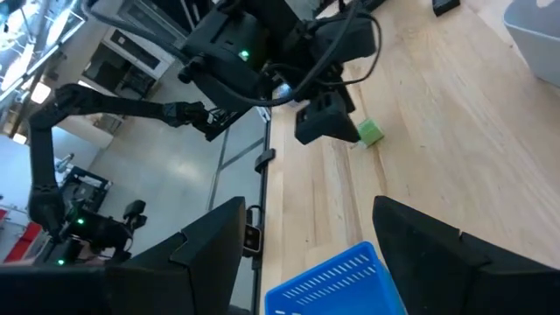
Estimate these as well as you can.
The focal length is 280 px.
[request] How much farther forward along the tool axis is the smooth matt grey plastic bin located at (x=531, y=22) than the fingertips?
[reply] 21 cm in the pointing direction.
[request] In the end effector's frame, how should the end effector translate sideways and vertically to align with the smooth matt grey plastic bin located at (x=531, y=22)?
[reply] You'd move 24 cm to the right and 9 cm up.
